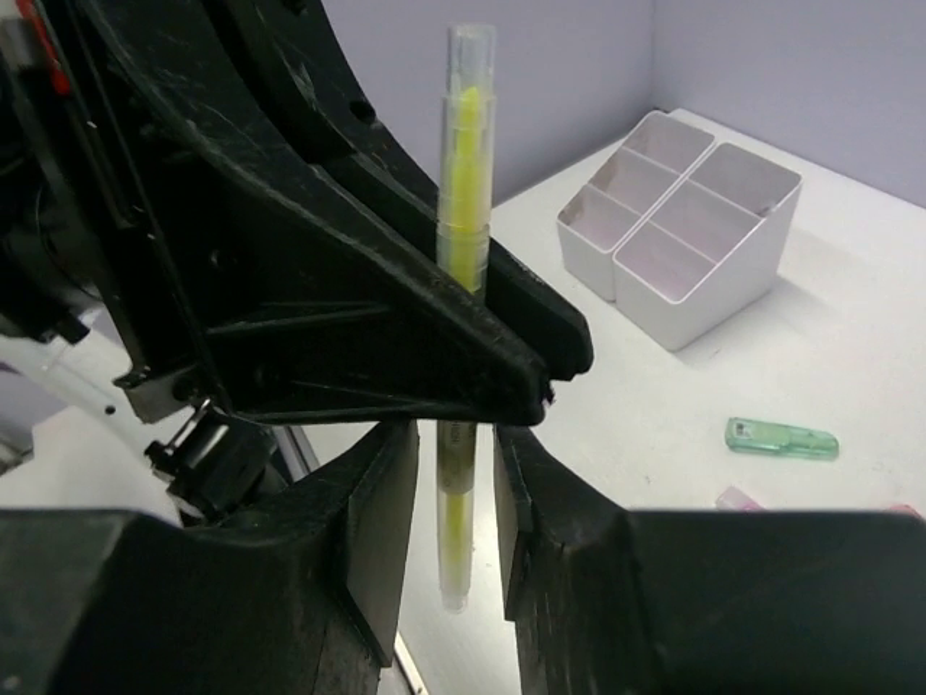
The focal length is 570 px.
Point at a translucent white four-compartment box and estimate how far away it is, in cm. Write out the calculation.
Position in the image: (673, 232)
Opposite edges: (607, 162), (767, 289)
Size in the image = √((767 − 607)² + (289 − 162)²) = 204 px
True size ≈ 21.7 cm
Depth = focal length × true size / size in the image = 570 × 21.7 / 204 = 60.6 cm
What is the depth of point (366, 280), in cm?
11.7
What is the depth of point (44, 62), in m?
0.12
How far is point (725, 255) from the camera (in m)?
0.55
